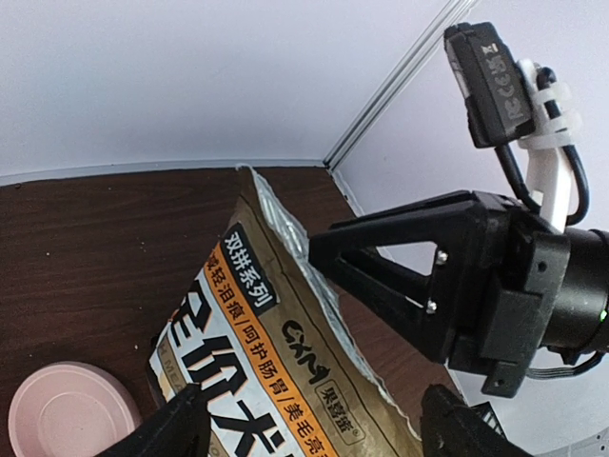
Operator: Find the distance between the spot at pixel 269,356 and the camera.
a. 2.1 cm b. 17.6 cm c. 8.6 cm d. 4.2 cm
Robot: b
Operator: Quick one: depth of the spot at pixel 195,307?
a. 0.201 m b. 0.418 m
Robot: a
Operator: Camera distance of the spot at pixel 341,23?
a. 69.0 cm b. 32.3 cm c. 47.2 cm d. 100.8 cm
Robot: c
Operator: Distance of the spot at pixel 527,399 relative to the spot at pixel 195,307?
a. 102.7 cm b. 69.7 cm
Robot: b
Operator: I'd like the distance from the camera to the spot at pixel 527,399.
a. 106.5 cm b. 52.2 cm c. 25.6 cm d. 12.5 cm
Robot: b
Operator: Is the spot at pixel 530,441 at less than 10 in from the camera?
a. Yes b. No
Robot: b
